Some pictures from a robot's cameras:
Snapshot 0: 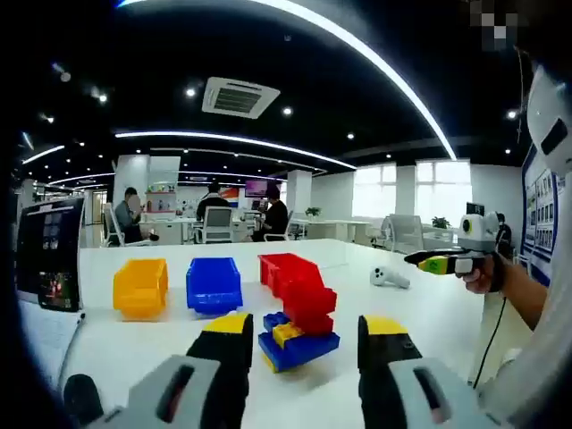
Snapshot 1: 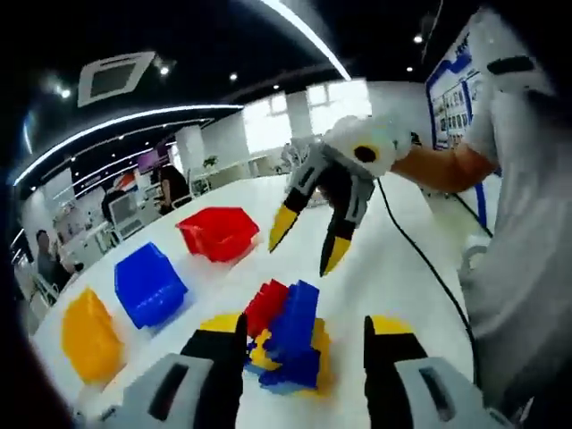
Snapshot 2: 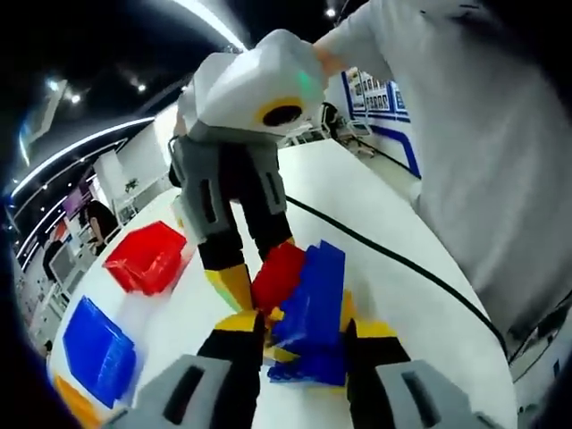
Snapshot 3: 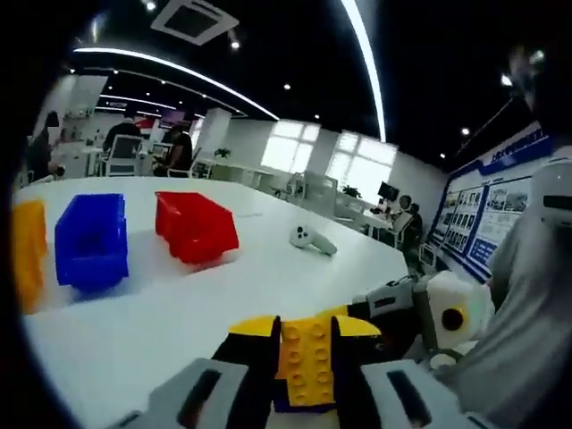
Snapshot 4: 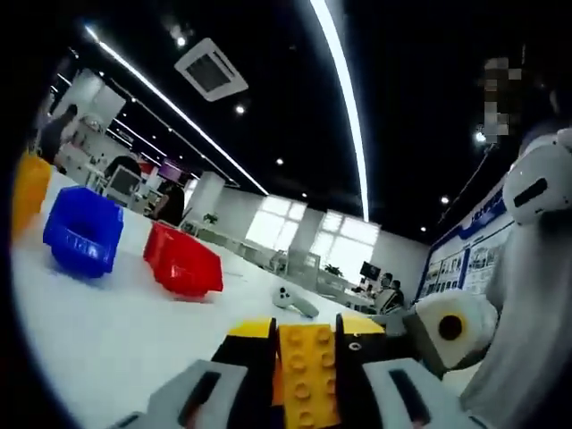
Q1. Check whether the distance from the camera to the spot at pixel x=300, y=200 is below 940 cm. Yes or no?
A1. Yes.

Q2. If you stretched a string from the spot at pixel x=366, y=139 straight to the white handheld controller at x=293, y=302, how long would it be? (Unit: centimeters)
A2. Approximately 266 cm.

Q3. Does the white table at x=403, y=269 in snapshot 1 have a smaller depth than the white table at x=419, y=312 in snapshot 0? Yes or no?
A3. Yes.

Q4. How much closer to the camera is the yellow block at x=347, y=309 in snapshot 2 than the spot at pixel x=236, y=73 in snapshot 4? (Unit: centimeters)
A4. 141 cm.

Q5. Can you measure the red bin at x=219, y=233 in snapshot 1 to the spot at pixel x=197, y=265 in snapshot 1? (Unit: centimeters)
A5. Approximately 11 cm.

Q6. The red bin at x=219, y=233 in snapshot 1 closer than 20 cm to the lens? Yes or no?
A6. No.

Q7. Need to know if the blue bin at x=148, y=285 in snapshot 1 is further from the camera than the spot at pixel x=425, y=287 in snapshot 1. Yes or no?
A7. Yes.

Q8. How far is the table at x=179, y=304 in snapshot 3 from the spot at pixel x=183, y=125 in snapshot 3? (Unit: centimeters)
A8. Approximately 303 cm.

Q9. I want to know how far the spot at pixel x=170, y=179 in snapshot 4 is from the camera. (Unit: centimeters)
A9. Approximately 241 cm.

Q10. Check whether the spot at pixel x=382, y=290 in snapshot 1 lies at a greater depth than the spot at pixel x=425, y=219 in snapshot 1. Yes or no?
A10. No.

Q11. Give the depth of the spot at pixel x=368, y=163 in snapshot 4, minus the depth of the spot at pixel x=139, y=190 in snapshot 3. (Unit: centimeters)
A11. 243 cm.

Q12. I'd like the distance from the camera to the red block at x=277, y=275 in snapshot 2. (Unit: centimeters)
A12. Approximately 12 cm.

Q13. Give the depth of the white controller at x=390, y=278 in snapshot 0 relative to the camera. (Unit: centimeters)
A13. Approximately 52 cm.

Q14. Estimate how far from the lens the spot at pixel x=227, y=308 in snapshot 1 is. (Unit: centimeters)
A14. Approximately 24 cm.

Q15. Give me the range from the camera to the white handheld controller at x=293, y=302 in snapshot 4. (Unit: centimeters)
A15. Approximately 47 cm.

